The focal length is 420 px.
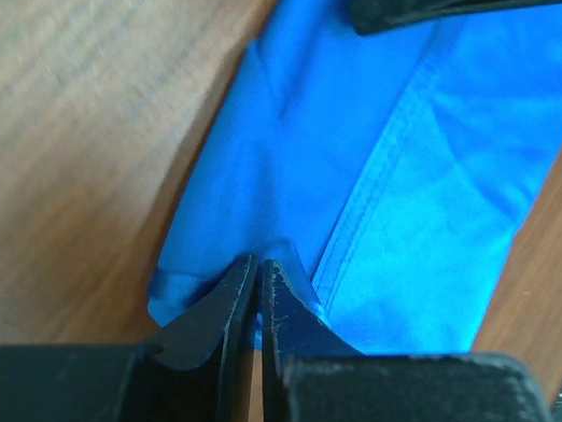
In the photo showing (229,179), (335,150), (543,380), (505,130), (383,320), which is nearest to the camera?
(229,179)

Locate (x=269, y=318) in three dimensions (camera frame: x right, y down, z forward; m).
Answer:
(-0.002, 0.023, 0.091)

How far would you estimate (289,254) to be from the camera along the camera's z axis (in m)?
0.157

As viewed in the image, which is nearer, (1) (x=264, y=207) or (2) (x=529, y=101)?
(1) (x=264, y=207)

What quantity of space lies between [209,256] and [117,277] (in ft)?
0.099

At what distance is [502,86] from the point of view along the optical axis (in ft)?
0.658

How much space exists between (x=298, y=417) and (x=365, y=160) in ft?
0.490

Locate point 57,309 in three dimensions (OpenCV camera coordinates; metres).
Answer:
(-0.069, 0.030, 0.130)

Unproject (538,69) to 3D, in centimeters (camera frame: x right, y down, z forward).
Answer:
(13.2, -7.3, 21.0)

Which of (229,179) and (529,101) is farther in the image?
(529,101)

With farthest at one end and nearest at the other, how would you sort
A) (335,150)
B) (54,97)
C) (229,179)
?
(335,150) > (229,179) > (54,97)

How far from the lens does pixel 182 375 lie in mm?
43

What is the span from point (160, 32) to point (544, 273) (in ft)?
0.822

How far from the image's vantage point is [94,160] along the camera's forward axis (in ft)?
0.419

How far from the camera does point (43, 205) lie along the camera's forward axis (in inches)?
4.86

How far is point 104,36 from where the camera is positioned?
12.3 cm

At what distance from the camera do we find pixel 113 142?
0.129 m

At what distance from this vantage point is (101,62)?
0.124m

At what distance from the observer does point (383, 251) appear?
181 millimetres

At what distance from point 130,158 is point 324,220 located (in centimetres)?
7.6

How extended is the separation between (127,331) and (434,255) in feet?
0.445

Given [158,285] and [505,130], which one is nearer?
[158,285]

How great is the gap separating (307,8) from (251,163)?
60 mm
